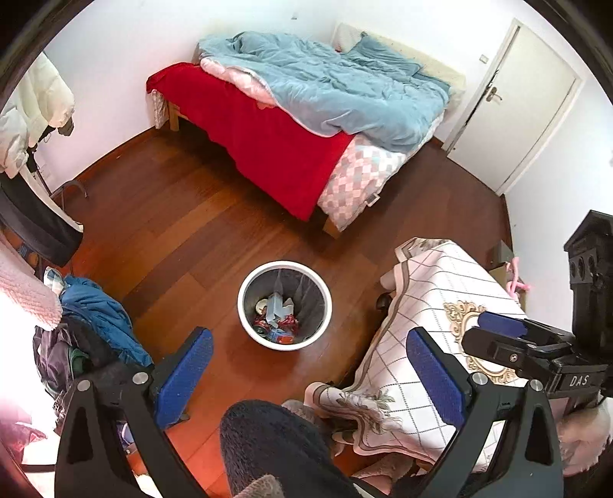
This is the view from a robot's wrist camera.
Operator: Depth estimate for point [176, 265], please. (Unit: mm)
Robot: 847 millimetres.
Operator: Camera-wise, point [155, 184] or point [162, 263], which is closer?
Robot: Point [162, 263].
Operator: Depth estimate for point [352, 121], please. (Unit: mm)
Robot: 645 millimetres.
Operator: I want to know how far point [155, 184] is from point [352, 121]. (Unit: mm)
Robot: 1043 millimetres.
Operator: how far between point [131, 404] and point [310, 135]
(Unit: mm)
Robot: 841 millimetres.
